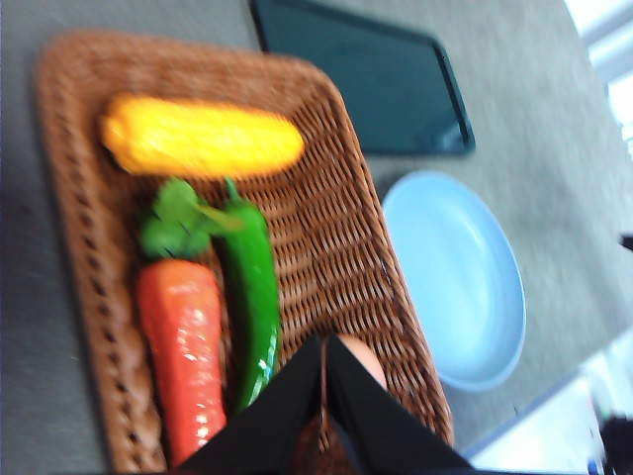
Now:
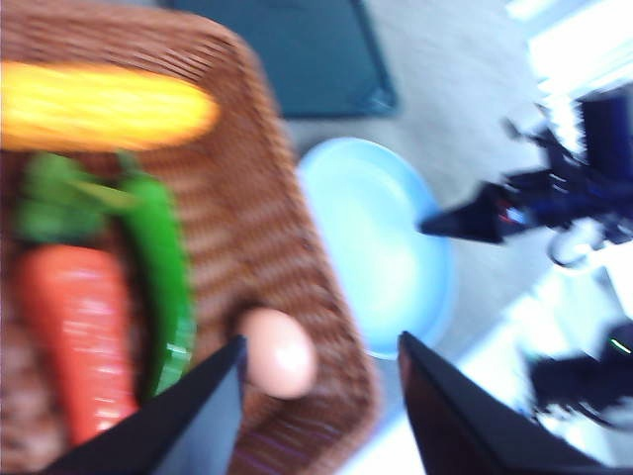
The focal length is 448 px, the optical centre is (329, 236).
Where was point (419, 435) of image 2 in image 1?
on the gripper
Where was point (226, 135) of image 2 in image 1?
[316, 168]
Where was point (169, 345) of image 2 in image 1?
[261, 362]
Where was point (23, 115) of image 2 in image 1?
[153, 144]
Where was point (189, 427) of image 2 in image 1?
on the gripper
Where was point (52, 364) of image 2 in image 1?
[159, 368]
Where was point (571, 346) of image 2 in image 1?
out of view
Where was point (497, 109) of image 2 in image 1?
[575, 153]
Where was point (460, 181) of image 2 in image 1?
[536, 224]
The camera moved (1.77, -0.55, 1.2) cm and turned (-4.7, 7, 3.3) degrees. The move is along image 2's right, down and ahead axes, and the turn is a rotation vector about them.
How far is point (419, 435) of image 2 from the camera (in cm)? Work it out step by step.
In image 1: it moves with the camera, so can't triangulate
Estimated depth ≈ 10.6 cm
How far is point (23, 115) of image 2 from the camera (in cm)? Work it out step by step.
In image 1: (153, 144)
Lens distortion: small
Without the rotation = (153, 144) rotated by (4.7, -7, -3.3) degrees = (75, 111)
Shift in x = 75 − 23 = 52 px
Pixels from centre = 75 − 329 = -254 px
Depth = (focal length × move right − pixels from centre × move ahead) ÷ shift = (448 × 1.77 − (-254) × 1.2) ÷ 52 = (792.96 − (-304.8)) ÷ 52 = 1097.76 ÷ 52 = 21.1 cm
